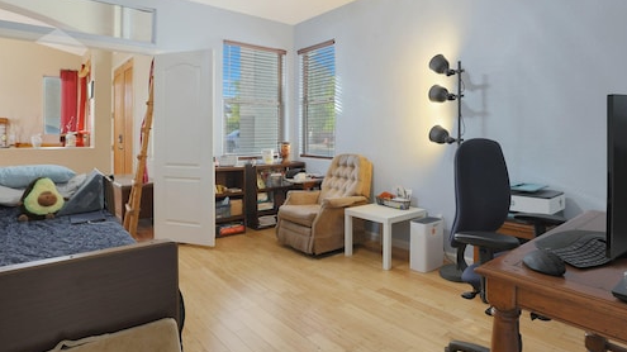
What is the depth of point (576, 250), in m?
1.264
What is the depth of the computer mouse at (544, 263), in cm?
113.3
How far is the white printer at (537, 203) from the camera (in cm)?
253.3
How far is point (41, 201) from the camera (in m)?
2.271
